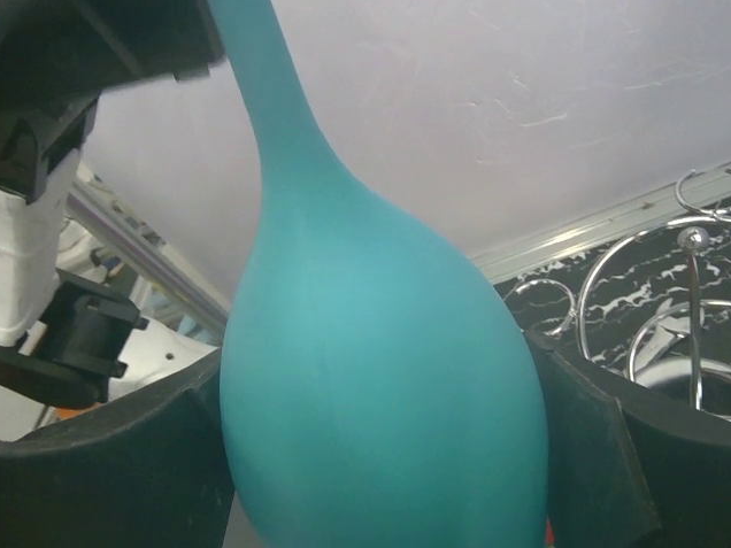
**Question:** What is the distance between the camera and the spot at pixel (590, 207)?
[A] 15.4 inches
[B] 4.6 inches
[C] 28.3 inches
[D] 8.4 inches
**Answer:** C

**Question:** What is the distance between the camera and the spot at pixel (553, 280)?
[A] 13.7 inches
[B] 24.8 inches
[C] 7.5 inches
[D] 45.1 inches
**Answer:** B

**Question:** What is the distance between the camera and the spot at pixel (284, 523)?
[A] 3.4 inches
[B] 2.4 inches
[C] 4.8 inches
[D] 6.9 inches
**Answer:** A

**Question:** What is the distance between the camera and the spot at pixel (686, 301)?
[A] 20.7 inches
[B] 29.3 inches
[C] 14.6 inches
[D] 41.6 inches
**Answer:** A

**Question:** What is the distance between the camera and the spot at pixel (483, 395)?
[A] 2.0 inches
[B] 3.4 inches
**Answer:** B

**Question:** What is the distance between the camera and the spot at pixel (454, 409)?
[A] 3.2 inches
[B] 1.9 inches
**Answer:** A

